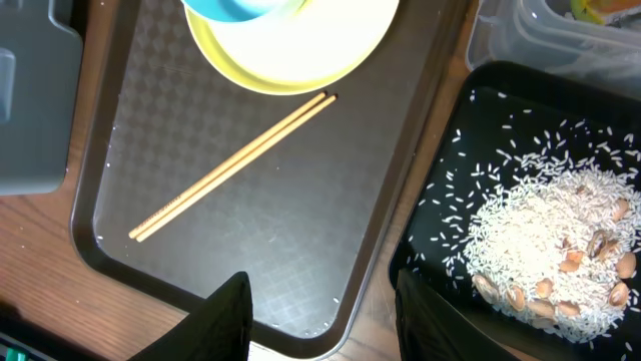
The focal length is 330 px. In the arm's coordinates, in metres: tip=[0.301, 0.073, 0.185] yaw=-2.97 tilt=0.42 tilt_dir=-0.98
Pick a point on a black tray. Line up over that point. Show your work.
Black tray: pixel (559, 99)
Going straight down, the gripper lands at: (358, 209)
Offset right in the image: about 0.147 m
Offset up in the image: about 0.088 m
Image right, in the arm's axes = (cos(yaw), sin(yaw)) = (cos(-2.97), sin(-2.97)) = (-0.985, -0.171)
Image up, in the arm's axes = (-sin(yaw), cos(yaw)) = (0.171, -0.985)
Move = offset right * image right + offset up * image up = 0.147 * (-0.985, -0.171) + 0.088 * (0.171, -0.985) = (-0.130, -0.112) m
Target = tip + move = (0.301, 0.073) + (-0.130, -0.112) = (0.171, -0.039) m
Distance to move = sqrt((-0.130)^2 + (-0.112)^2) = 0.172 m
Lined up before the move (within 0.02 m)? 0.172 >= 0.02, so no
